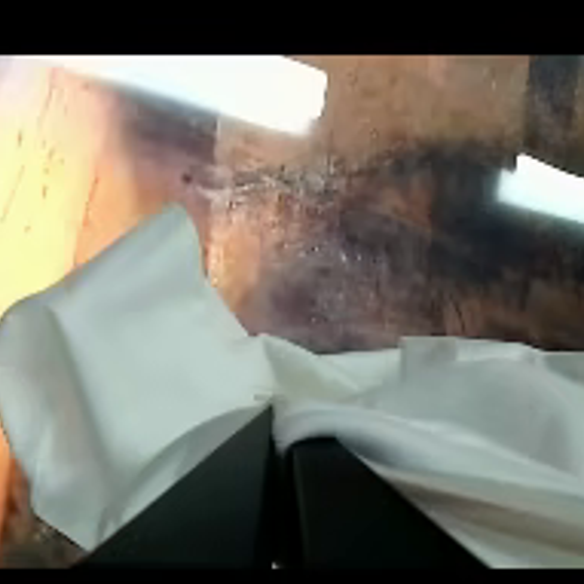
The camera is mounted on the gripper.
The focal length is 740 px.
The surface at [102, 145] lies at roughly 12.2 in from the camera.
The image puts the surface at [71, 114] at a depth of 12.0 in.
The actual distance between the surface at [548, 123] and the surface at [285, 292] is close to 7.8 in.
Looking through the camera, the surface at [542, 221] is about 17.6 in away.
The depth of the surface at [13, 496] is 11.8 in.
Looking through the camera, the surface at [548, 123] is about 17.4 in away.
How much farther the surface at [285, 292] is than the surface at [10, 551] from the camera: 2.3 in.
